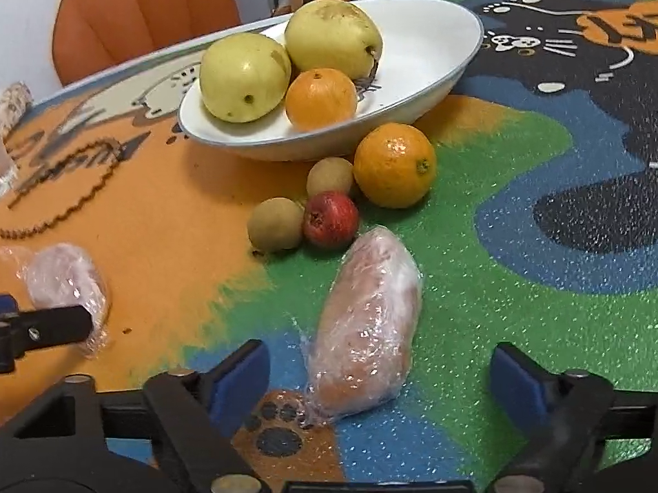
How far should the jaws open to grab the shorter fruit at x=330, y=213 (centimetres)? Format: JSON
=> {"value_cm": 2.5}
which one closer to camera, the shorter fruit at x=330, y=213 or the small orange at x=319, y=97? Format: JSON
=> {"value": "shorter fruit"}
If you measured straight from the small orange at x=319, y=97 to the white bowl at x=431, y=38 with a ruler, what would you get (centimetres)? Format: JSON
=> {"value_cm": 10.9}
